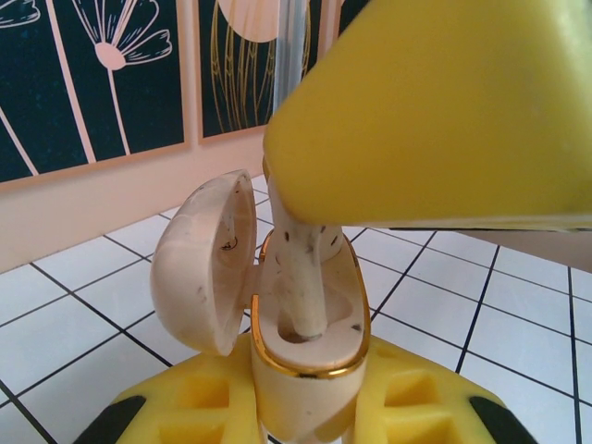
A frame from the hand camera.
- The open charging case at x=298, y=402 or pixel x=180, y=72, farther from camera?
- Pixel x=180, y=72.
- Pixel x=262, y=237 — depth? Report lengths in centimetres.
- 57.5 cm.
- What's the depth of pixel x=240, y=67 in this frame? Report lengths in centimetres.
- 68.4 cm.
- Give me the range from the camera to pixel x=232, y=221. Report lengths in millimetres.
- 88 mm.
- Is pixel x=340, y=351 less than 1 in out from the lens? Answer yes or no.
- No.
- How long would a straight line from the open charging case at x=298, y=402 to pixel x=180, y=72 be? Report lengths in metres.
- 0.611 m.
